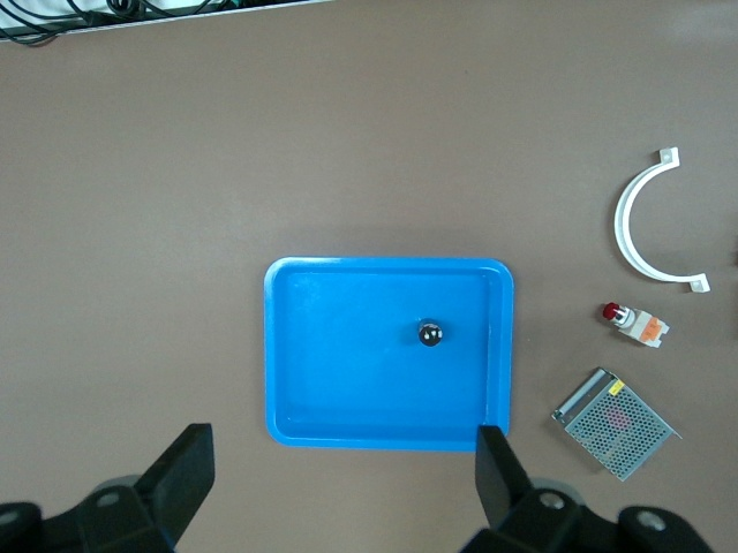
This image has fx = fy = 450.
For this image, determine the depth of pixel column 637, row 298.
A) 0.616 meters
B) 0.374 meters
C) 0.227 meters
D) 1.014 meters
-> A
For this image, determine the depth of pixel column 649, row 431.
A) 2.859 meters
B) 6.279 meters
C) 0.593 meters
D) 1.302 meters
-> C
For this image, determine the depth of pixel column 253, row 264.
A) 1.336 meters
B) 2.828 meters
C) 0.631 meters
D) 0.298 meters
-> C
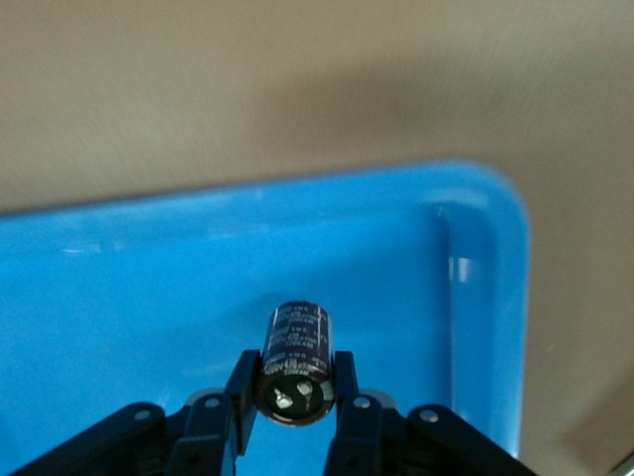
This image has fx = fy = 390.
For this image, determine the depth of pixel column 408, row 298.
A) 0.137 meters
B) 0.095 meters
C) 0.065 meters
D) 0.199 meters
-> D
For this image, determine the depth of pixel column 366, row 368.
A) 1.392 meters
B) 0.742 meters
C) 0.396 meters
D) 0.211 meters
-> D
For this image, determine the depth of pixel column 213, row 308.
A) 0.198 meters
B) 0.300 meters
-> A
